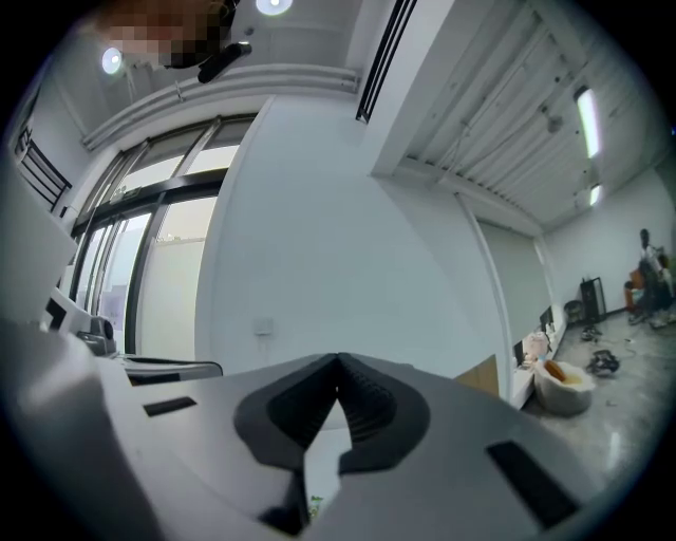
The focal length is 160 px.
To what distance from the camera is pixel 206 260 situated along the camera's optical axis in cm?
73.6

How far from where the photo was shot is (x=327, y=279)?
2.835ft

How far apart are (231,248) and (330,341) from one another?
747mm

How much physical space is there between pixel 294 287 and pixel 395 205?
0.99m

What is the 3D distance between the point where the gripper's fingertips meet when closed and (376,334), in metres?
0.79

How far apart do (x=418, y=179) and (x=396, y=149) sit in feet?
1.59

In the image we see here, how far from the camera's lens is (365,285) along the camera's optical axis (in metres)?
0.90

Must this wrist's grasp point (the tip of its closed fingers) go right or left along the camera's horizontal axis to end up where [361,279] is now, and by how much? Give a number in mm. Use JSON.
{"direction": "right", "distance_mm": 135}

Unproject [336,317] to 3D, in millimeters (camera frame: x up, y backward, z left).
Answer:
(-231, -808, 16)

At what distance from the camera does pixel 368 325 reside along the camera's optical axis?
2.708 feet

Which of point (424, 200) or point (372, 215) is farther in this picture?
point (424, 200)

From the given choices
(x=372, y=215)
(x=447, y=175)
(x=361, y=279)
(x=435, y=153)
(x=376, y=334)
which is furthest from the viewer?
(x=447, y=175)

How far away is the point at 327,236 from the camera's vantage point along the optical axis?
37.40 inches

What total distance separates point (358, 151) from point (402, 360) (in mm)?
1788

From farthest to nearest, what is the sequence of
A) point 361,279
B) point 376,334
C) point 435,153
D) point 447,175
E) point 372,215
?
point 447,175 → point 435,153 → point 372,215 → point 361,279 → point 376,334

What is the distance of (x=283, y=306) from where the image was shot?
2.528 feet

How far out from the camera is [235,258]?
79.2cm

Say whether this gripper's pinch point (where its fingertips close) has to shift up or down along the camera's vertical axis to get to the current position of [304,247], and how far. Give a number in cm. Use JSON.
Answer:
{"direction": "up", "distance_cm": 19.8}

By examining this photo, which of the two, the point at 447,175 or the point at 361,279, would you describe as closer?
the point at 361,279

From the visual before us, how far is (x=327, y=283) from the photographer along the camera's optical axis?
0.86 metres

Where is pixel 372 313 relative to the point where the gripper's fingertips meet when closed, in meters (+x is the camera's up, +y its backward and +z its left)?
(-0.170, -0.746, -0.188)

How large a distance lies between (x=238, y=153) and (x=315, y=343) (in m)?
1.60

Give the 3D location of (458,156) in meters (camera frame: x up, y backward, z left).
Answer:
(1.253, -1.245, -1.288)

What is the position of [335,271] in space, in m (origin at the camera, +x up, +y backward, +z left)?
(0.011, -0.888, 0.023)

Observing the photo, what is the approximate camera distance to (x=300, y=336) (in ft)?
2.43

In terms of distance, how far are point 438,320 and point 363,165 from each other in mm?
1404

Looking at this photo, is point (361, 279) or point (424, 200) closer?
point (361, 279)
